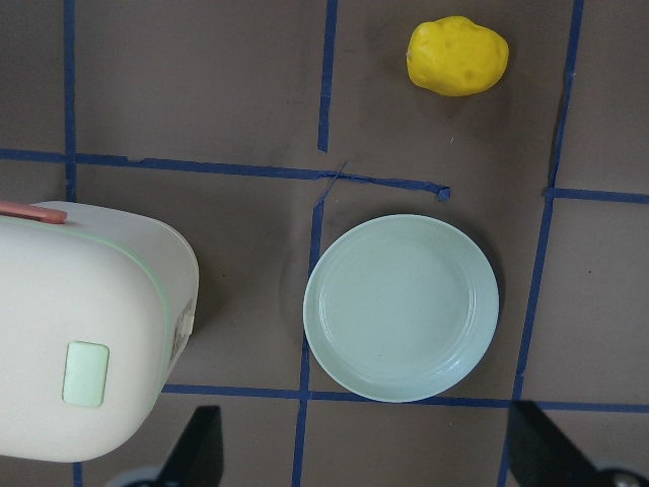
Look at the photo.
> In order to align with the pale green button near <86, 364>, should the arm translate left or right?
Left
> What forward distance along the approach axis separates the fingertips from the pale green button near <86, 364>? Round it.
14 centimetres
